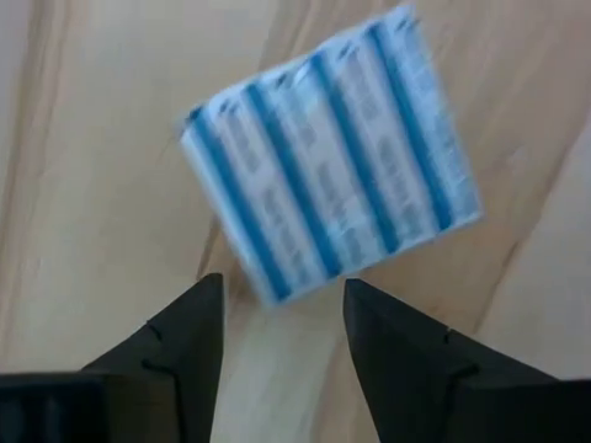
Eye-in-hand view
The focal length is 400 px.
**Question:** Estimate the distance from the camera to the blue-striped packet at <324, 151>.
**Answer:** 10.7 centimetres

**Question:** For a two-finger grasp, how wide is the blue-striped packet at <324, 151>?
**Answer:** 6.8 centimetres

